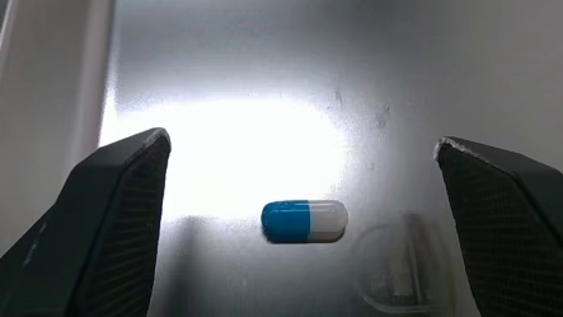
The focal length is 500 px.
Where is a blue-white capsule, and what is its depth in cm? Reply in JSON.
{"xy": [305, 220], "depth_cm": 11.5}
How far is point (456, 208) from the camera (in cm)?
9.8
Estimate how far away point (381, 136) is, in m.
0.13
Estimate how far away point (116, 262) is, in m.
0.07
